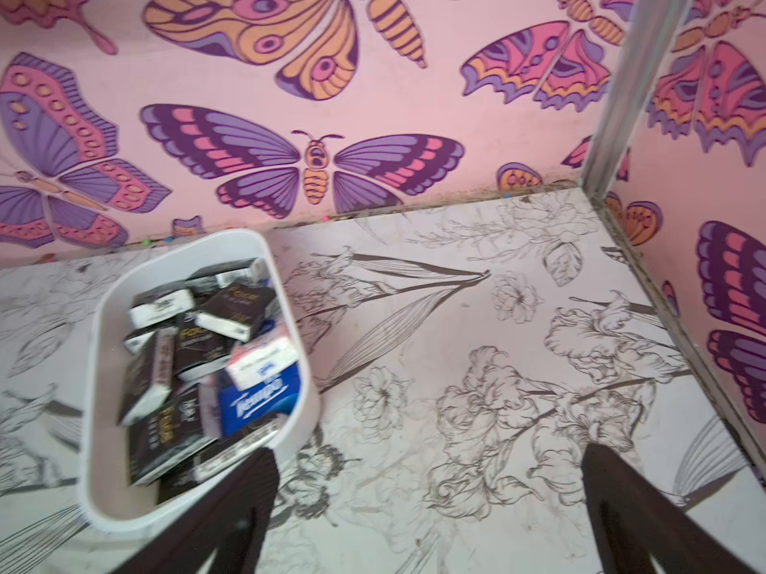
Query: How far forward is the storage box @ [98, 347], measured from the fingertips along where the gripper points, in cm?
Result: 16.5 centimeters
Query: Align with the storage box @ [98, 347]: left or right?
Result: left
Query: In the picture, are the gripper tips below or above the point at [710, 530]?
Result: above
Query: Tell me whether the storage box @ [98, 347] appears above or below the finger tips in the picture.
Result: above
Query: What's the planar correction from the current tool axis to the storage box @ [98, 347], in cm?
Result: left by 29.6 centimeters, down by 8.9 centimeters
